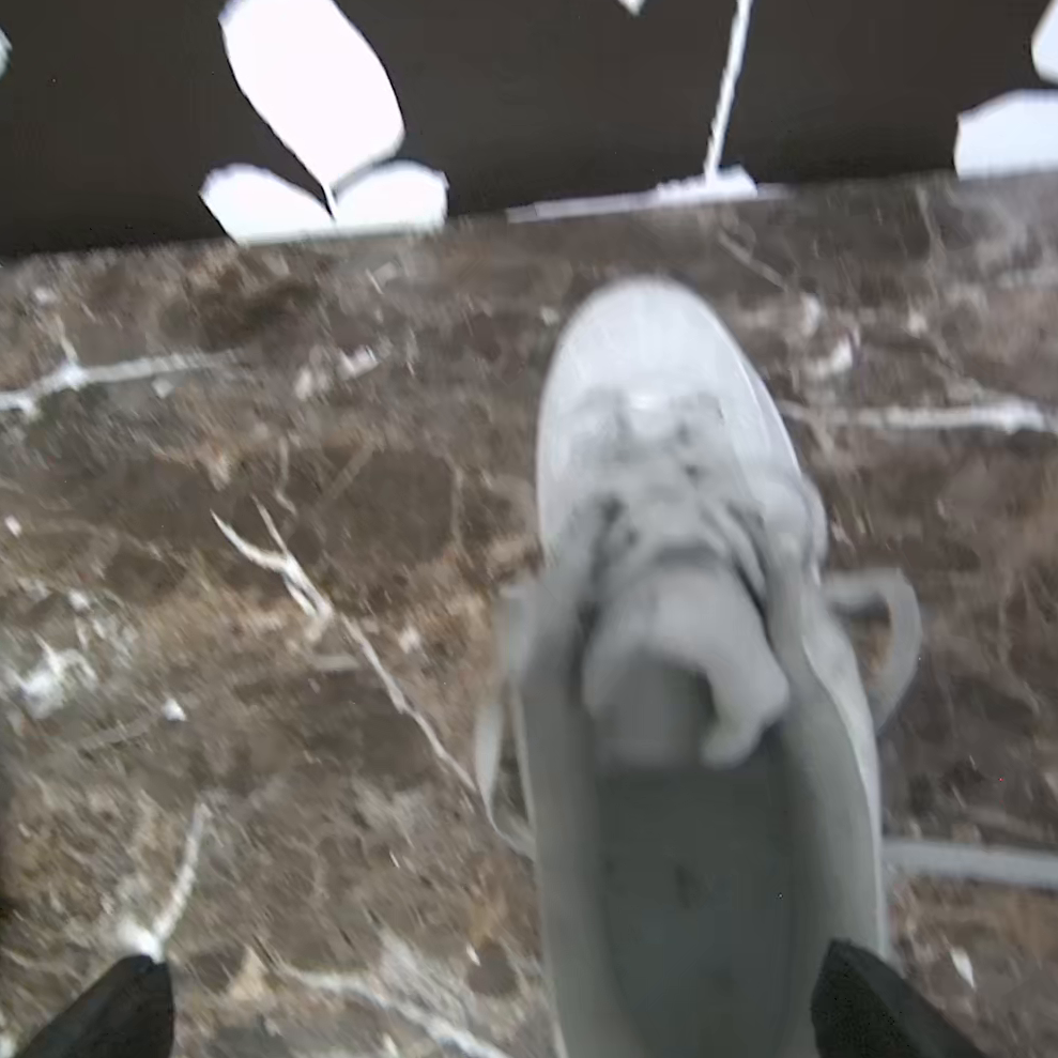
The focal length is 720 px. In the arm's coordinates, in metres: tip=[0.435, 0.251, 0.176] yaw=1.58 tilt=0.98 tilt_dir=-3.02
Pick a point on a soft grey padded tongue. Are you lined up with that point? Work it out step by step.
Soft grey padded tongue: pixel (674, 631)
Where the gripper would land if lowered straight down: (538, 993)
Error right in the image ≈ 0.034 m
Error up in the image ≈ 0.061 m
Image right, in the arm's axes = (cos(yaw), sin(yaw)) = (cos(1.58), sin(1.58)) = (-0.009, 1.000)
Image up, in the arm's axes = (-sin(yaw), cos(yaw)) = (-1.000, -0.009)
Move = error right × image right + error up × image up = 0.034 × (-0.009, 1.000) + 0.061 × (-1.000, -0.009) = (-0.061, 0.033) m
Goal = tip + move = (0.435, 0.251) + (-0.061, 0.033) = (0.374, 0.284) m
Distance to move = √((-0.061)² + 0.033²) = 0.069 m
Lined up (within 0.02 m)? 0.069 ≥ 0.02, so no
